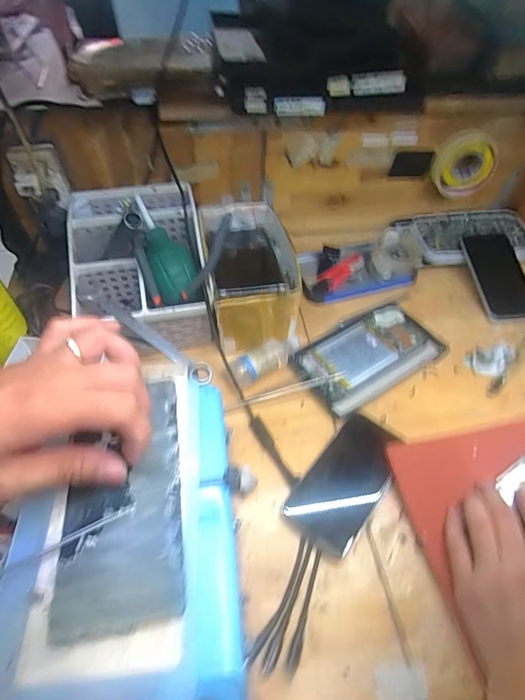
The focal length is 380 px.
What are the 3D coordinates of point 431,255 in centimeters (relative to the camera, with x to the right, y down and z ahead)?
(25.1, -14.0, 57.1)

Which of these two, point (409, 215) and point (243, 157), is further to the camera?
point (409, 215)

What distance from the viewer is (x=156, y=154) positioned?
0.48 meters

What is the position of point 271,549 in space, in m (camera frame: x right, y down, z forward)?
(0.008, 0.179, 0.345)

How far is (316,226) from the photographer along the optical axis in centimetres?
62.4

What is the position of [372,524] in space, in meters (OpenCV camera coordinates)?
(0.102, 0.162, 0.357)

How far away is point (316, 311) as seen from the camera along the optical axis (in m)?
0.54

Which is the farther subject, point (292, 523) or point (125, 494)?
point (292, 523)

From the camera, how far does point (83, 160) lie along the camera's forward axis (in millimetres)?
489

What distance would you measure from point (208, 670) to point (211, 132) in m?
0.52

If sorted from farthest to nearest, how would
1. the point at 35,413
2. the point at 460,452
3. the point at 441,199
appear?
the point at 441,199 > the point at 460,452 > the point at 35,413

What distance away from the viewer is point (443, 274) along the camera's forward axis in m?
0.56

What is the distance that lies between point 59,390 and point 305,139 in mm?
444

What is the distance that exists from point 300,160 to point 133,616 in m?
0.53

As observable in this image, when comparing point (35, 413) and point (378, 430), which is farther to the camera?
point (378, 430)

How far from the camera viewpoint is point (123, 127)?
463 millimetres

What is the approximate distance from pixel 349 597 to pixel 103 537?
21.9 centimetres

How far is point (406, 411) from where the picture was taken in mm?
429

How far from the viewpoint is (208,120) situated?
0.45 m

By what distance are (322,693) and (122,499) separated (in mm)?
214

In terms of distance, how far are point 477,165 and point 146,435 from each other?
55.1 centimetres

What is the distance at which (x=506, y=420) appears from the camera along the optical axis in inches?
16.55

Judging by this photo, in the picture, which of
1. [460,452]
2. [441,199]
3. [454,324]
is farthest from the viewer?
[441,199]
